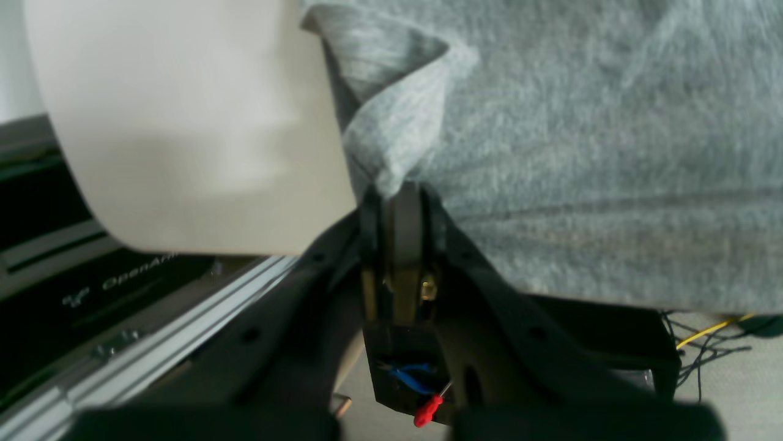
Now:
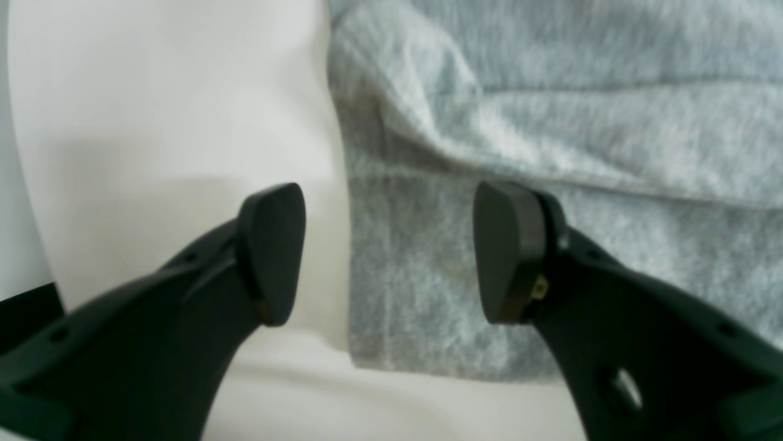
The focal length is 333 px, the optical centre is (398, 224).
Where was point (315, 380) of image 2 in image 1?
[262, 69]
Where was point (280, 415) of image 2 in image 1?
[235, 130]
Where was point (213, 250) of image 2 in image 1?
on the gripper
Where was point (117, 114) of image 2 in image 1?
out of view
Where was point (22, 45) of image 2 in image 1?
out of view
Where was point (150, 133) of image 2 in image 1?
out of view
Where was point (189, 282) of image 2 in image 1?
on the gripper
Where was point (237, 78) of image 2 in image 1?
out of view
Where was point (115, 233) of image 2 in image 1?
out of view
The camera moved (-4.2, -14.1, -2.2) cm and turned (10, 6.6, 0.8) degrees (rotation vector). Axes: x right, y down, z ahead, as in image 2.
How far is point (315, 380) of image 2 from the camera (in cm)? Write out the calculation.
In image 1: (262, 69)
Lens distortion: small
Without the rotation = (262, 69) rotated by (-10, -6.6, -0.8) degrees = (224, 131)
Shift in y = 131 − 380 = -249 px
Pixels from centre = 131 − 224 = -93 px
Depth = (focal length × move down − pixels from centre × move ahead) / shift = (333 × (-14.1) − (-93) × (-2.2)) / (-249) = (-4695.3 − 204.6) / (-249) = -4899.9 / (-249) = 19.7 cm
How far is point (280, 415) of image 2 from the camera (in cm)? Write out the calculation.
In image 1: (235, 130)
Lens distortion: small
Without the rotation = (235, 130) rotated by (-10, -6.6, -0.8) degrees = (190, 189)
Shift in y = 189 − 415 = -226 px
Pixels from centre = 189 − 224 = -35 px
Depth = (focal length × move down − pixels from centre × move ahead) / shift = (333 × (-14.1) − (-35) × (-2.2)) / (-226) = (-4695.3 − 77) / (-226) = -4772.3 / (-226) = 21.1 cm
